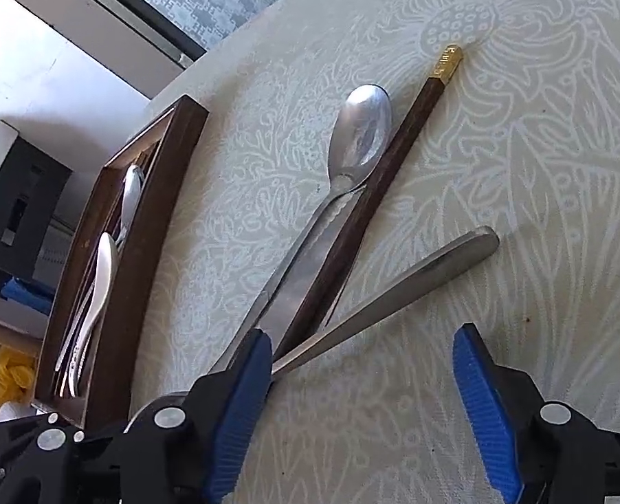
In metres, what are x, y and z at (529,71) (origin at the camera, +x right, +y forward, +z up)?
(0.089, 0.144, 0.074)

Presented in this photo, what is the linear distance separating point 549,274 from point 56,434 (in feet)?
0.448

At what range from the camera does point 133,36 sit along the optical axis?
75.6cm

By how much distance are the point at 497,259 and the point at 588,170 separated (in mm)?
44

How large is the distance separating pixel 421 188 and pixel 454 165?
0.016 m

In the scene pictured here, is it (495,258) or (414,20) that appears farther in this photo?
(414,20)

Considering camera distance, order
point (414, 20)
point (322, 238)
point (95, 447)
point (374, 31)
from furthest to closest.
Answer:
point (374, 31), point (414, 20), point (322, 238), point (95, 447)

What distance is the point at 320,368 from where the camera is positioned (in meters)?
0.158

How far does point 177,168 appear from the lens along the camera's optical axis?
32.0 centimetres

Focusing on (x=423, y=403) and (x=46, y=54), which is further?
(x=46, y=54)

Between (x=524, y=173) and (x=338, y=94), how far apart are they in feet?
0.420

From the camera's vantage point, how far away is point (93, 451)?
77 millimetres

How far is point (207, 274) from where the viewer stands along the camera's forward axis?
0.240m

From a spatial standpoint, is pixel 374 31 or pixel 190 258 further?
pixel 190 258

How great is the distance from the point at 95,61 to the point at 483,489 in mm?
857

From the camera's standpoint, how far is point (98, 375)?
9.35 inches

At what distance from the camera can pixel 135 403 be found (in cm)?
24.4

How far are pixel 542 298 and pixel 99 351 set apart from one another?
0.249 m

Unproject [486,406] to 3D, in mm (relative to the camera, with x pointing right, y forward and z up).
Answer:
(39, 85, -36)

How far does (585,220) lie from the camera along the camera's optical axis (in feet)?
0.359

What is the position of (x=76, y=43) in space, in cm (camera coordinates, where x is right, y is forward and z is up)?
(-45.7, 64.1, 37.9)

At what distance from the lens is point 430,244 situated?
5.79 inches

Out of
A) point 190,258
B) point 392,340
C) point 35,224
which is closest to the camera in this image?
point 392,340
